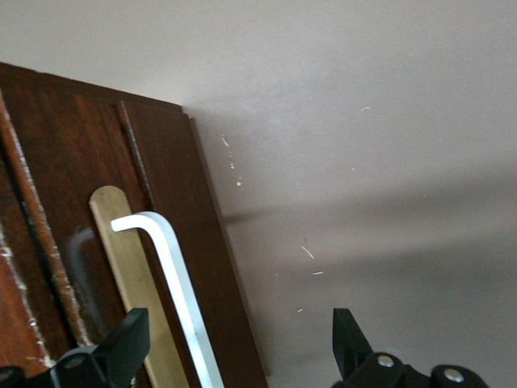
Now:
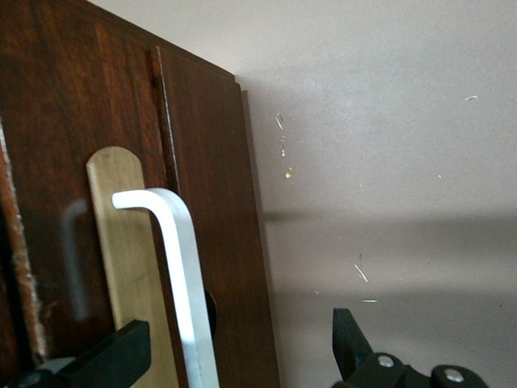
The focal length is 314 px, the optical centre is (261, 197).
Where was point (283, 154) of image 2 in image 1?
[232, 167]
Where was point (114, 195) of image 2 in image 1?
[112, 222]
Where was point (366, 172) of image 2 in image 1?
[299, 173]
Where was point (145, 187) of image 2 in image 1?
[131, 212]
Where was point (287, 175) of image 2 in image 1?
[238, 184]
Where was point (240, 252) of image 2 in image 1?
[209, 252]
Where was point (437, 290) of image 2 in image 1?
[365, 255]
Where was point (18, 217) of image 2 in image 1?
[55, 247]
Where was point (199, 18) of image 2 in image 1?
[143, 59]
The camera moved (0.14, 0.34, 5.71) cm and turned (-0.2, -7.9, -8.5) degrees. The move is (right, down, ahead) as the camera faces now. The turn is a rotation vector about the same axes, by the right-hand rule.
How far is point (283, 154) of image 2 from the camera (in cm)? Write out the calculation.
In image 1: (232, 167)
Lens distortion: small
With the camera's turn undone = (232, 167) rotated by (0.2, 7.9, 8.5) degrees = (280, 165)
Disparity in y = 165 - 154 = 11 px
Pixels from centre = 165 - 197 = -32 px
Depth = (focal length * move down - pixels from centre * move ahead) / disparity = (314 * 0.34 - (-32) * 5.71) / 11 = (106.76 - (-182.72)) / 11 = 289.48 / 11 = 26.3 cm
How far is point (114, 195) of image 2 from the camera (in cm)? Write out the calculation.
In image 1: (112, 222)
Lens distortion: small
With the camera's turn undone = (112, 222) rotated by (0.2, 7.9, 8.5) degrees = (160, 202)
Disparity in x = 160 - 114 = 46 px
Pixels from centre = 160 - 261 = -101 px
Depth = (focal length * move right - pixels from centre * move ahead) / disparity = (314 * 0.14 - (-101) * 5.71) / 46 = (43.96 - (-576.71)) / 46 = 620.67 / 46 = 13.5 cm
